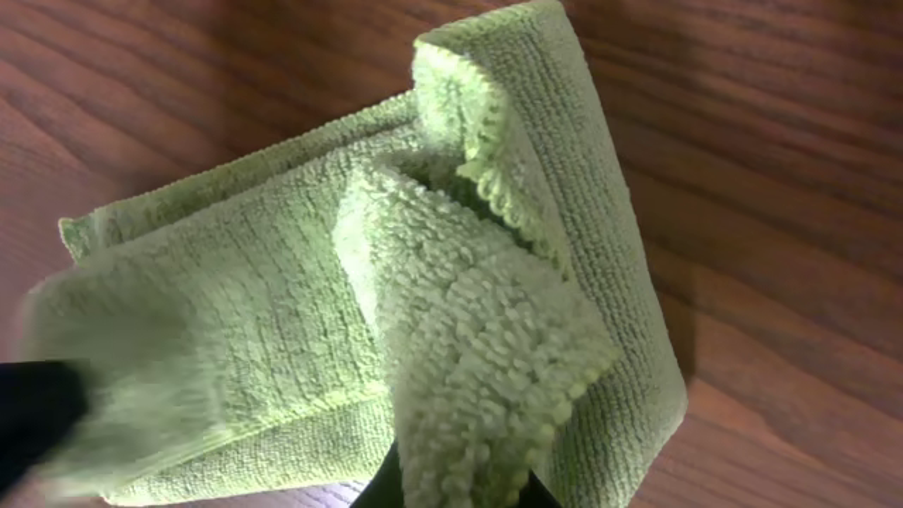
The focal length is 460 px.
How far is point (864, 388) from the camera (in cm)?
12.3
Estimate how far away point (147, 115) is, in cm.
17.1
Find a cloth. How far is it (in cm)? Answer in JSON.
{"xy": [377, 287], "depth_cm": 10.4}
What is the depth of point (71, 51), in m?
0.177
